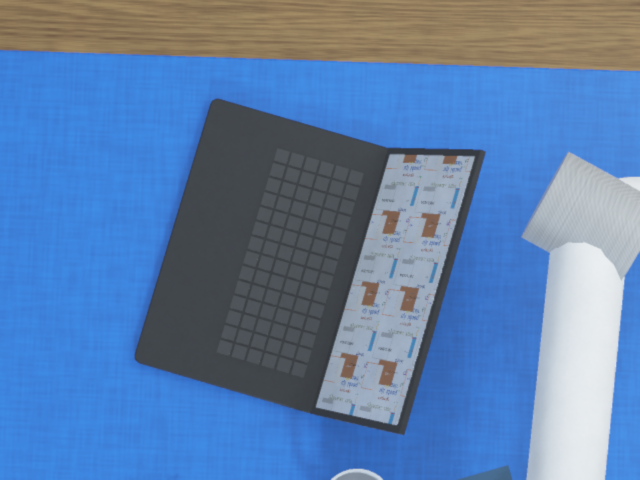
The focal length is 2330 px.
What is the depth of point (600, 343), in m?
2.501
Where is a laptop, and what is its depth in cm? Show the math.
Pixel: (308, 266)
Endpoints: (267, 400), (344, 135)
Span in pixels = sqrt((344 - 267)^2 + (400 - 135)^2) = 276 px
Real span ≈ 34.1 cm
Depth = focal length * real span / span in pixels = 2330 * 34.1 / 276 = 287.9 cm
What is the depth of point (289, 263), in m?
2.860
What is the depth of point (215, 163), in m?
2.873
